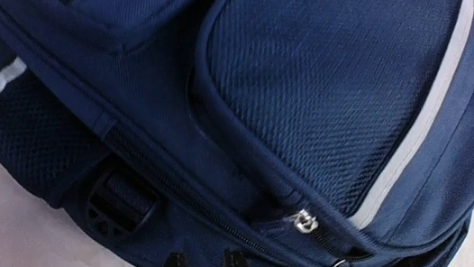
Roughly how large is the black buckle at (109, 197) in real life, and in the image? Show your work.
True size ~ 3.1 cm
Endpoints: (93, 181), (139, 226)
Size in pixels = sqrt((139 - 93)**2 + (226 - 181)**2) = 64 px
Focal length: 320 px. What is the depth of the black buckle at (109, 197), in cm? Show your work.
Distance = focal length * true size / size in pixels = 320 * 3.1 / 64 = 15.5 cm
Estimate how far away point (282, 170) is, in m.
0.108
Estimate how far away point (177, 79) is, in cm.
13.7
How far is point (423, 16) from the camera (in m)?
0.129
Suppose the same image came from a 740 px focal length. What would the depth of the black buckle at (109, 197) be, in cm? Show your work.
Distance = focal length * true size / size in pixels = 740 * 3.1 / 64 = 35.8 cm
